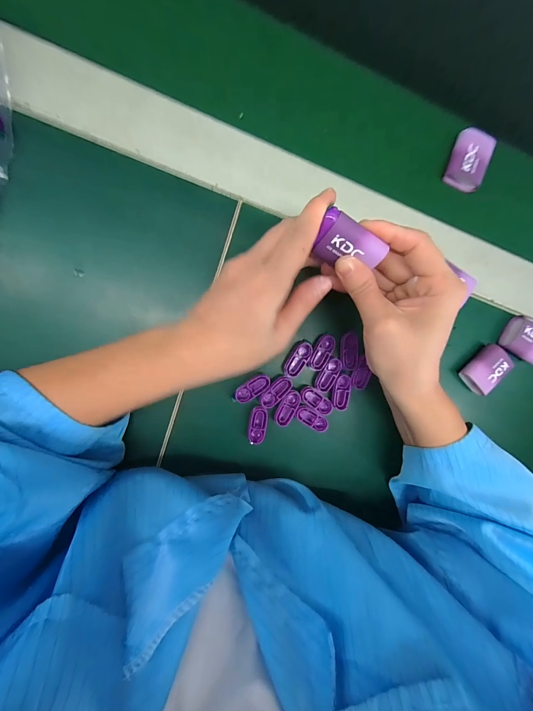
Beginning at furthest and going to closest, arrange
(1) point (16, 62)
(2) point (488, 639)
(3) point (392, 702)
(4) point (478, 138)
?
1. (4) point (478, 138)
2. (1) point (16, 62)
3. (2) point (488, 639)
4. (3) point (392, 702)

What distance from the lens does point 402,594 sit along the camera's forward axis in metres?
0.19

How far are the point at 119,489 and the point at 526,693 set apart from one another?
0.26 meters

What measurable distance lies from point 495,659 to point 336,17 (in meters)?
0.64

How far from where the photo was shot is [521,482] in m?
0.22

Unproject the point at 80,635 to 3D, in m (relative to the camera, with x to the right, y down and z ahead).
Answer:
(-0.082, 0.124, 0.123)

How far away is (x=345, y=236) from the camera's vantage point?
0.18m

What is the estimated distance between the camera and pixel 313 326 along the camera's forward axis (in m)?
0.27

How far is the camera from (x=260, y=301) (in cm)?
16.7

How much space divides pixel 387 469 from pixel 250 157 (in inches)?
12.47

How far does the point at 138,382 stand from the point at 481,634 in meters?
0.26

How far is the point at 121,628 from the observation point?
0.459ft

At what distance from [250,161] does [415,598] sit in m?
0.35

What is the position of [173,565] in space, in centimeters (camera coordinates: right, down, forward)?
(-5.3, 11.9, 15.7)

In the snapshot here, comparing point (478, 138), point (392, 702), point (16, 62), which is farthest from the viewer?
point (478, 138)

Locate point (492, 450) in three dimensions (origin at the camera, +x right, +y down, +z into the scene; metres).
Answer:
(0.180, 0.076, 0.222)

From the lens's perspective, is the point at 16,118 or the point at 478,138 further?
the point at 478,138

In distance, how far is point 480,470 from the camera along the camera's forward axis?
8.38 inches

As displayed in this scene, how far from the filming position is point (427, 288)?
0.585 feet

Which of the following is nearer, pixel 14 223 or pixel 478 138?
pixel 14 223

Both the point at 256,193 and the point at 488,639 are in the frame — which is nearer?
the point at 488,639

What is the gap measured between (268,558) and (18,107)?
0.37 m

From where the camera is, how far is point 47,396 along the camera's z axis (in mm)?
173
